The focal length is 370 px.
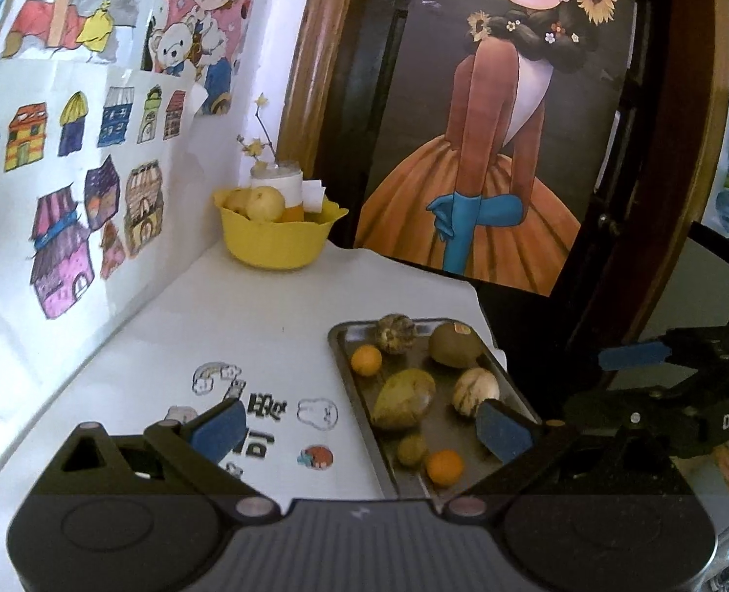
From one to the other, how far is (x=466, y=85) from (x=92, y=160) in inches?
30.74

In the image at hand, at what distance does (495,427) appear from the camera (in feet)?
0.392

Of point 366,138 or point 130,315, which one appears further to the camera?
point 366,138

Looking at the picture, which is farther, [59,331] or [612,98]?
[612,98]

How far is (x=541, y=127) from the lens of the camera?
0.759 metres

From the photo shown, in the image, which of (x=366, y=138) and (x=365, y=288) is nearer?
(x=365, y=288)

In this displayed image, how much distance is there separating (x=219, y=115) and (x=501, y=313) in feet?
2.911

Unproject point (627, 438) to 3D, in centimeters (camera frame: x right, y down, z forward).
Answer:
(6.9, 3.7, 7.2)

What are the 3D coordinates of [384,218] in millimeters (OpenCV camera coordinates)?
(49, -195, 904)

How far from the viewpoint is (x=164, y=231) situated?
423mm

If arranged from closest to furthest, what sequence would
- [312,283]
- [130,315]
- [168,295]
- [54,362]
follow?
[54,362]
[130,315]
[168,295]
[312,283]

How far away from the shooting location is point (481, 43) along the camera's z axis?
0.674 meters

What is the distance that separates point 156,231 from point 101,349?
16.5 cm

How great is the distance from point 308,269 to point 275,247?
0.091m

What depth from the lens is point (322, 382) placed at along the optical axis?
1.238 ft

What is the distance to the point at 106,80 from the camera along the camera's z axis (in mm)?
219

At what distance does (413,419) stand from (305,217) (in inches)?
16.39

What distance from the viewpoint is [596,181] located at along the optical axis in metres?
0.808

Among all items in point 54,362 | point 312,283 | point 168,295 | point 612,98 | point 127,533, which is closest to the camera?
point 127,533

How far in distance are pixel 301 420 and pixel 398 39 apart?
813 mm

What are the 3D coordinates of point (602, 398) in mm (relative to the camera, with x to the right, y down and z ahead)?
(119, 50, 148)

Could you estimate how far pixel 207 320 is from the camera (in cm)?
41.9

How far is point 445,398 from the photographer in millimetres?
388
